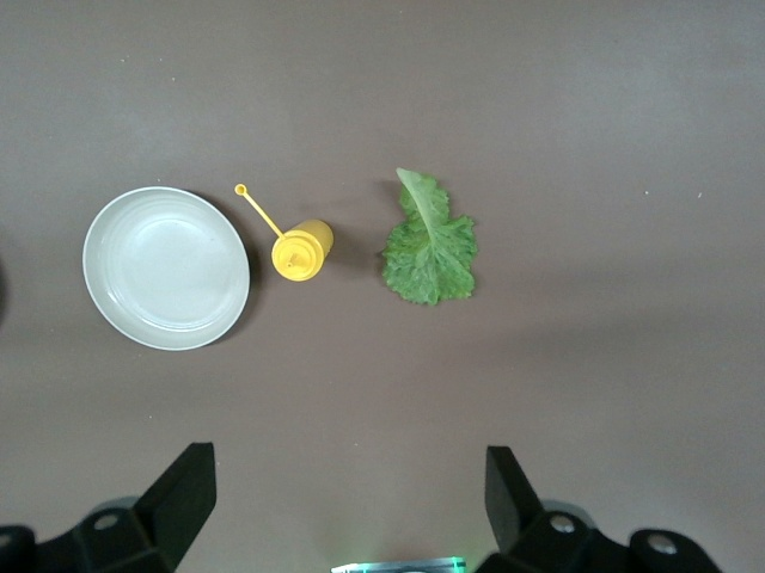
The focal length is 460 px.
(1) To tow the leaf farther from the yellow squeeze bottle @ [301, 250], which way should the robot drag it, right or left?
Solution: right
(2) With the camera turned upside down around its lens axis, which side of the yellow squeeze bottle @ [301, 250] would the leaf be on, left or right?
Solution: left
